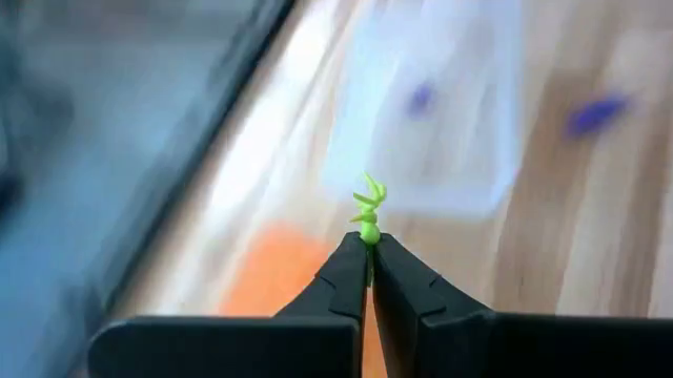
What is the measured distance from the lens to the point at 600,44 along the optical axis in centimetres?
28.4

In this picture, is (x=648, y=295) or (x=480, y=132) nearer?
(x=648, y=295)

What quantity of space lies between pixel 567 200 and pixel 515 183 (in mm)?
36

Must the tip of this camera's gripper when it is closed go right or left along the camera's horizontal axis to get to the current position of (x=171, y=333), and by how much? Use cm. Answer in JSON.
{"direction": "left", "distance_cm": 2.7}

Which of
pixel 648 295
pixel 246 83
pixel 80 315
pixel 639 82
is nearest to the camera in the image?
pixel 648 295

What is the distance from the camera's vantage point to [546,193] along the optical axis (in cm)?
25.0

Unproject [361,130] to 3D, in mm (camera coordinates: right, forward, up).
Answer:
(22, 336, 60)

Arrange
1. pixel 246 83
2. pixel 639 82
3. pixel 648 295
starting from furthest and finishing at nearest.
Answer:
pixel 246 83
pixel 639 82
pixel 648 295

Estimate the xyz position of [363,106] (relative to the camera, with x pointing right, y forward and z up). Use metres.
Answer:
(0.025, 0.347, 0.087)

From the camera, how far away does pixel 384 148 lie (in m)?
0.318

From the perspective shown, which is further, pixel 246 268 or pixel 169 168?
pixel 169 168

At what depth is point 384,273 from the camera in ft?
0.267

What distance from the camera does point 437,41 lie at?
0.348 m

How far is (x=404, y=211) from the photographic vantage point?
28.4 centimetres

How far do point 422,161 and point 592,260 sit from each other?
5.56 inches

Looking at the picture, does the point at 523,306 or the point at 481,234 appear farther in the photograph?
the point at 481,234

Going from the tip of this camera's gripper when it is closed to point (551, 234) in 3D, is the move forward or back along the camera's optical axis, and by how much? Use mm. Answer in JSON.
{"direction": "forward", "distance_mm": 128}

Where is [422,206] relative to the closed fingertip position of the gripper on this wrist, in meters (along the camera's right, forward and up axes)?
(0.059, 0.171, 0.007)

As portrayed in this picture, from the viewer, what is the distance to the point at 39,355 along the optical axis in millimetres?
335

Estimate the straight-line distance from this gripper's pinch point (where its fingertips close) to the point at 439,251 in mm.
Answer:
168

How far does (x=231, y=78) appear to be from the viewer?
1.400 feet

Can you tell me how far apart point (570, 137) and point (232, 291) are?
31.2 cm

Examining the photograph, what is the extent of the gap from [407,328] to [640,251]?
23.3cm

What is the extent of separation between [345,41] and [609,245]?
32.7cm

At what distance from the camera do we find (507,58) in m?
0.311

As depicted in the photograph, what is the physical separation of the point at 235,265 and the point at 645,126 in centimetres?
35.1

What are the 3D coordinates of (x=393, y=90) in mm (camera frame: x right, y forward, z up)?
(55, 341, 101)
